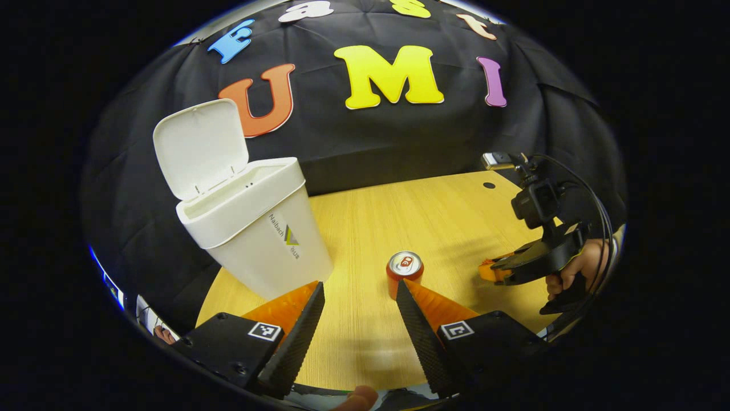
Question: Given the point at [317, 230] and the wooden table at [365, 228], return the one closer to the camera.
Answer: point at [317, 230]

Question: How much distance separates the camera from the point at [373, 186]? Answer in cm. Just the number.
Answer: 68.6

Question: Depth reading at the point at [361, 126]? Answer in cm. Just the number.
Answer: 51.1

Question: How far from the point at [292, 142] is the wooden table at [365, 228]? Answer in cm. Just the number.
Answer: 38.0

